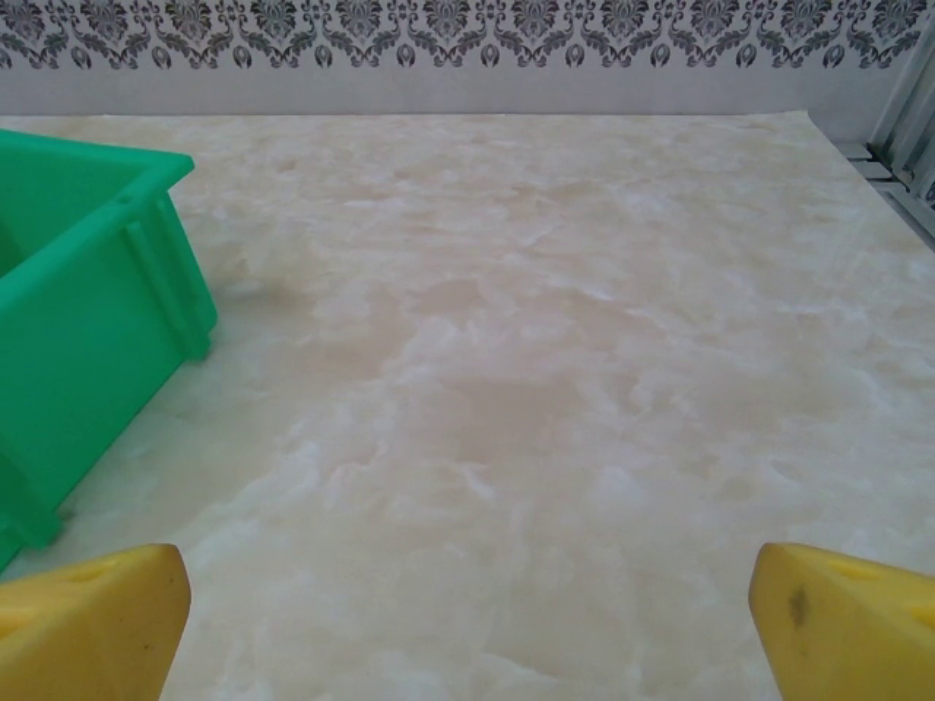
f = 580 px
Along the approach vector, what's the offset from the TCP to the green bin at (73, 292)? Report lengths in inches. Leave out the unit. 4.1
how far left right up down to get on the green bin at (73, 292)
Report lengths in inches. 5.0 to the left and 0.5 up
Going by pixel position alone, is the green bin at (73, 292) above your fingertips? yes
